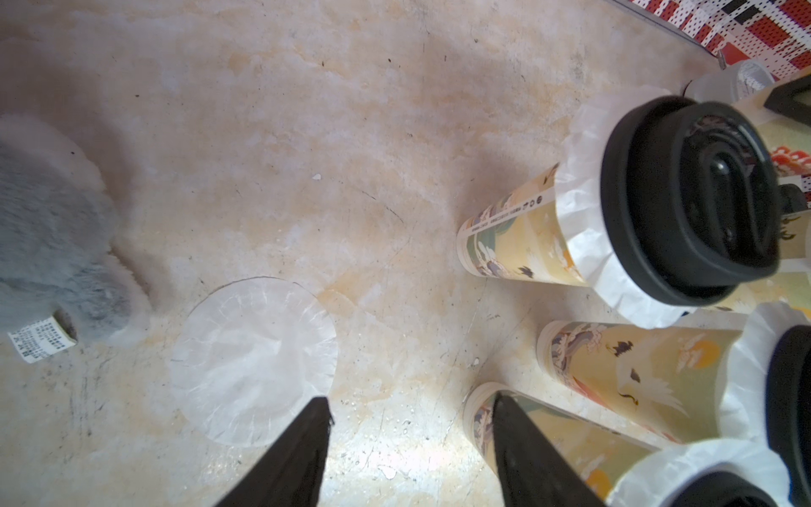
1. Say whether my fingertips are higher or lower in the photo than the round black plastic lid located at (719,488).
Higher.
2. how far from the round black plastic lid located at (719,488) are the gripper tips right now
5.1in.
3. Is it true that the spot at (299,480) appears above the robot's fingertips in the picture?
No.
